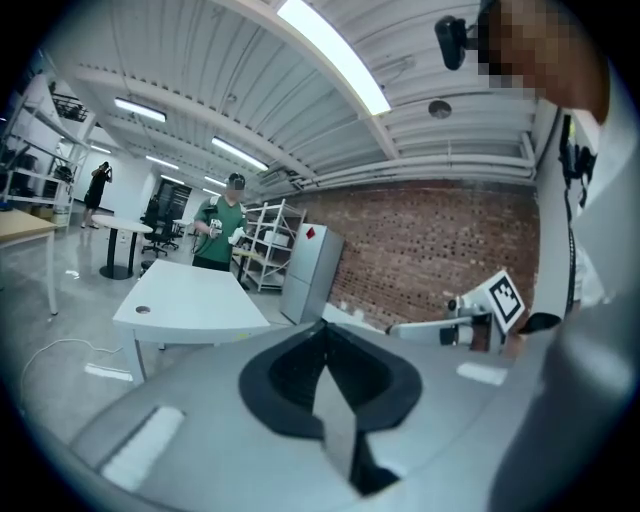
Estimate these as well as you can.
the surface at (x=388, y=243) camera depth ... 191.1 centimetres
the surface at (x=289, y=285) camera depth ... 217.6 centimetres
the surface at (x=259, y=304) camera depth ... 227.5 centimetres
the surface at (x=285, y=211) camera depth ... 315.1 centimetres
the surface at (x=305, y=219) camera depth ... 321.7 centimetres
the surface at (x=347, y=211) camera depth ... 250.2 centimetres
